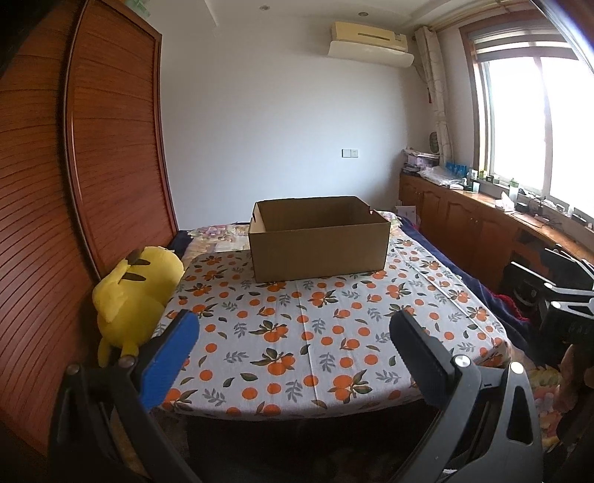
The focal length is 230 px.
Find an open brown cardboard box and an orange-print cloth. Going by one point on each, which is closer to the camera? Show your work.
Open brown cardboard box: pixel (319, 245), depth ~ 46.8 cm
Orange-print cloth: pixel (316, 334), depth ~ 35.7 cm
Depths: 35.7 < 46.8
Closer to the camera: orange-print cloth
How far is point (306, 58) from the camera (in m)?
1.637
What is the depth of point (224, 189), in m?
2.136
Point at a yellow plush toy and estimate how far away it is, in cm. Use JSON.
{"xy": [134, 294], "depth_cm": 54.1}
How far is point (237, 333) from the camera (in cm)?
36.4
